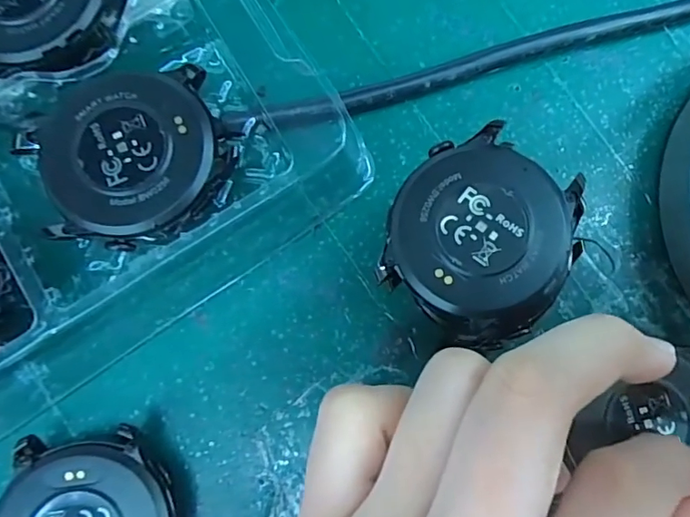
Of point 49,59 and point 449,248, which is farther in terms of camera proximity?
point 49,59

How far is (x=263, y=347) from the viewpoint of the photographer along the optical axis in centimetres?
15.3

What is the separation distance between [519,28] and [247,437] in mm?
149

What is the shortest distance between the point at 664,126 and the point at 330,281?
0.12 m

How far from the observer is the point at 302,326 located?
0.500 feet

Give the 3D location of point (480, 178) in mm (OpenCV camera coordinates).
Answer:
(34, -20, 123)

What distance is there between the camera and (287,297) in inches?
6.06

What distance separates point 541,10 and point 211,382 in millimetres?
153

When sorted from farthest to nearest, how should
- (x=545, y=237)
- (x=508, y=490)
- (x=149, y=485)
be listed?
(x=149, y=485) > (x=545, y=237) > (x=508, y=490)

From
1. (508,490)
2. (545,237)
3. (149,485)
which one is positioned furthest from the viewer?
(149,485)

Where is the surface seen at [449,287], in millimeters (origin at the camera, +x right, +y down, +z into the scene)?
(26, 7, 120)

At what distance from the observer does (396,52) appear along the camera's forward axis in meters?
0.16

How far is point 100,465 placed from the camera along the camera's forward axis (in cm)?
14.4

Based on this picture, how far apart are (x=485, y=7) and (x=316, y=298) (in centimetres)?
10.6

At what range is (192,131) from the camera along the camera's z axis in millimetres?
138

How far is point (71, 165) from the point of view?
5.49 inches

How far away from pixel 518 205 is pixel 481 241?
0.01 m

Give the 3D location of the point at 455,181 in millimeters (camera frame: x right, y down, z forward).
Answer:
(28, -19, 124)

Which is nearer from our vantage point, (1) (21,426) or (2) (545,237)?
(2) (545,237)

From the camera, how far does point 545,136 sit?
152mm

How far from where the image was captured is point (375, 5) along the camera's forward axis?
0.525 feet

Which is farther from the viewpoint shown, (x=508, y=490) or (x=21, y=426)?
(x=21, y=426)

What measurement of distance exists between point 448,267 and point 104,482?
0.10m
